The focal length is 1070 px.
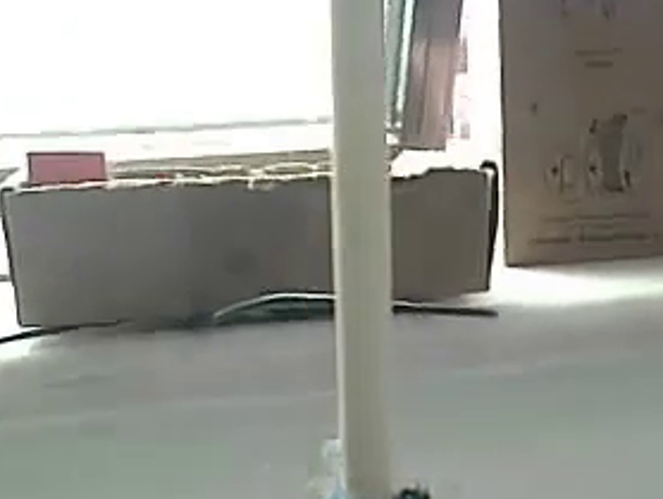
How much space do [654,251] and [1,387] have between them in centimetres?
32.0

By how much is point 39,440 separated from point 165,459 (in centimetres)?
4.8

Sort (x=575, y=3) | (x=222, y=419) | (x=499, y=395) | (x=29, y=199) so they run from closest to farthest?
1. (x=29, y=199)
2. (x=222, y=419)
3. (x=499, y=395)
4. (x=575, y=3)

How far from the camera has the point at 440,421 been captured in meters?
0.45

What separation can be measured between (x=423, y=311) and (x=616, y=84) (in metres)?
0.17

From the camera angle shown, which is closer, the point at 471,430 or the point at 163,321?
the point at 163,321

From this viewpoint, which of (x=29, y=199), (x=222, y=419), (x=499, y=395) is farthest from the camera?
(x=499, y=395)

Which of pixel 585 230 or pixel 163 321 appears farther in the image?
pixel 585 230

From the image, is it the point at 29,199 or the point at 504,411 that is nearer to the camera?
the point at 29,199

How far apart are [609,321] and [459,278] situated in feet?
0.24

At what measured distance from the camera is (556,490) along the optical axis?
0.48 meters

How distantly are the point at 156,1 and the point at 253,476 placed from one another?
43.9 cm

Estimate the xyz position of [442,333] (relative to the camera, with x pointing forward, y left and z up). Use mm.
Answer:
(429, -45, -33)

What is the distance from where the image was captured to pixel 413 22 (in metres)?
0.80

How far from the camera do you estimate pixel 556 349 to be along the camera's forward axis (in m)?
0.45

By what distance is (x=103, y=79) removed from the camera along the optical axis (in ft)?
2.60

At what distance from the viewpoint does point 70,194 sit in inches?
15.33

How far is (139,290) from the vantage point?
0.40 metres

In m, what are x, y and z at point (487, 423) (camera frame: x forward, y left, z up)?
(0.461, -0.068, -0.075)

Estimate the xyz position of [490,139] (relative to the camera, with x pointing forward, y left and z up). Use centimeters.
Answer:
(52.7, -7.7, 5.3)

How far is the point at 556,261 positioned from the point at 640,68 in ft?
0.33

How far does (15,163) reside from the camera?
77.7 centimetres

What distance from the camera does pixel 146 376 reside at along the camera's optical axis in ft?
1.29
